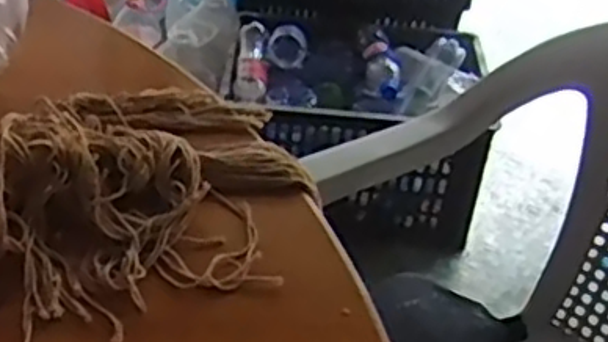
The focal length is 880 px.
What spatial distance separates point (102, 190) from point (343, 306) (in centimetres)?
17.3

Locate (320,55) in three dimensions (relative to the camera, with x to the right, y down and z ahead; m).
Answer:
(0.030, -0.223, 1.707)

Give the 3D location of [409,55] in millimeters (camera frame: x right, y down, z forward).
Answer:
(202, -223, 1719)

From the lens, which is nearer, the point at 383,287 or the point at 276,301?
the point at 276,301

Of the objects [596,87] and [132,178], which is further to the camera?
[596,87]

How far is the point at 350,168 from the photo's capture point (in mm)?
898

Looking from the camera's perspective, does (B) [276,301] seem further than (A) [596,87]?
No

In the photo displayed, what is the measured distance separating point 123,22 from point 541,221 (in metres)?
0.941

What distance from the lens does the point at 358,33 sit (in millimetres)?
1779

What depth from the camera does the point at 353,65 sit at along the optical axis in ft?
5.654

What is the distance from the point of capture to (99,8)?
6.766 ft

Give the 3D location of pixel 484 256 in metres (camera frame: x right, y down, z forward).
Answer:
(0.346, 0.165, 1.712)

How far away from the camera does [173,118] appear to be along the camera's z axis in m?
0.639

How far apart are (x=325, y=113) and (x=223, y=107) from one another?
881 millimetres

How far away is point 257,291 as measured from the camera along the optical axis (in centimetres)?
51.6

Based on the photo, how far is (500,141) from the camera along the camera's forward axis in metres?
1.959

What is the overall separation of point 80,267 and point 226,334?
0.098 m

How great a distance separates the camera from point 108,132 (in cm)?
58.2

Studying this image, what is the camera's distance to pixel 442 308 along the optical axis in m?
0.983

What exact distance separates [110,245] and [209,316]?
0.080 meters

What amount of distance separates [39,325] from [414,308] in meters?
0.570
